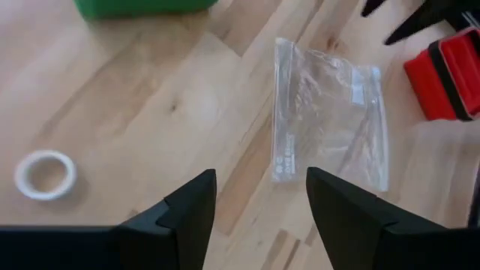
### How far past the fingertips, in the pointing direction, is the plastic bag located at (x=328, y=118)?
About 18.4 cm.

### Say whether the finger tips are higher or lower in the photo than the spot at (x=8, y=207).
Higher.

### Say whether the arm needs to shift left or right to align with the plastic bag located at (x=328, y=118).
Right.

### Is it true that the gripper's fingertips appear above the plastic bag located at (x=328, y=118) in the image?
No.

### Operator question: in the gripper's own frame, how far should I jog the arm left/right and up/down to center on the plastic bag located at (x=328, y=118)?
9.3 cm to the right, 2.3 cm down.

